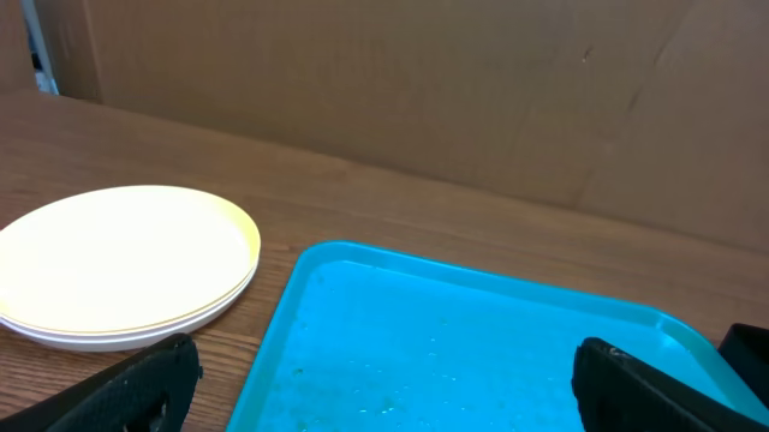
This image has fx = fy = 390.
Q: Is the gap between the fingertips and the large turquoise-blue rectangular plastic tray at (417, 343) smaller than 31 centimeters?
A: yes
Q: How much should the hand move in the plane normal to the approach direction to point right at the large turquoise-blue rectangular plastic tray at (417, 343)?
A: right 2.6 centimeters, down 16.1 centimeters
